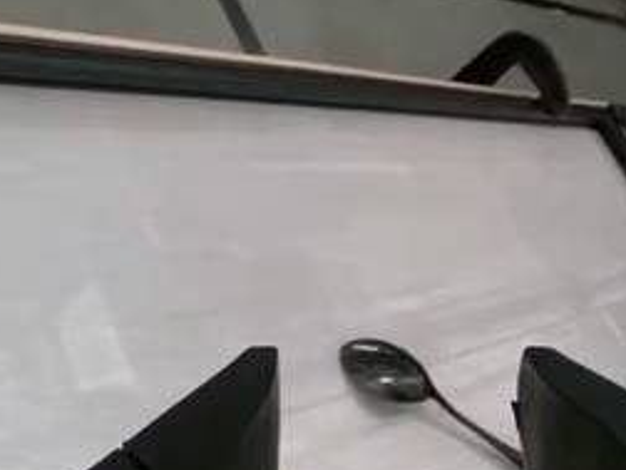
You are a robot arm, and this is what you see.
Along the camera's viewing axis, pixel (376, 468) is 417 millimetres out.
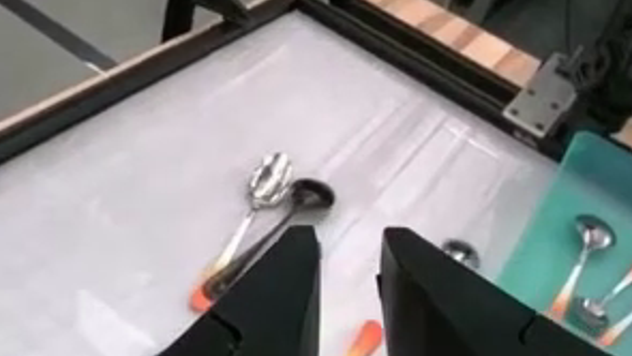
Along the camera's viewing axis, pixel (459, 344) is 72 millimetres out.
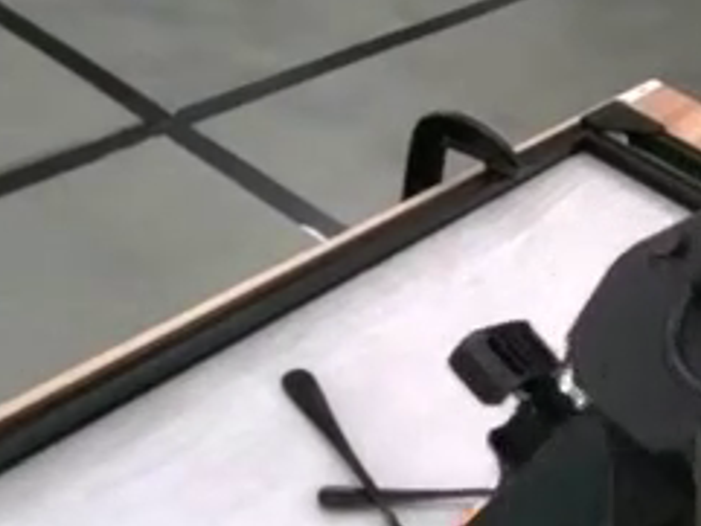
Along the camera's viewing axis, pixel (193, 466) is 540 millimetres out.
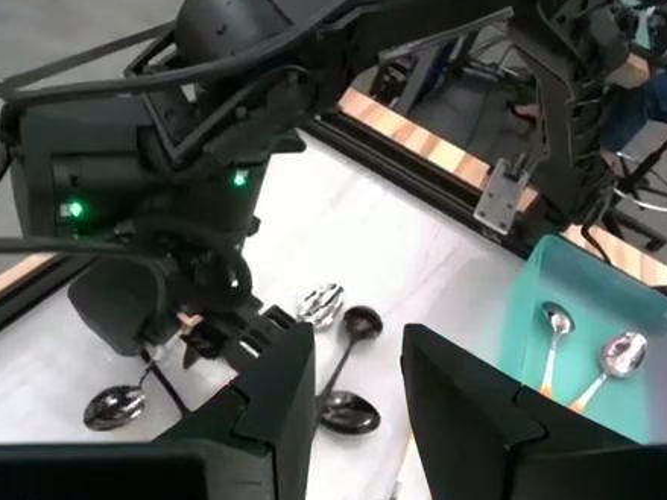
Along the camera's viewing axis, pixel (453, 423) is 76 millimetres out.
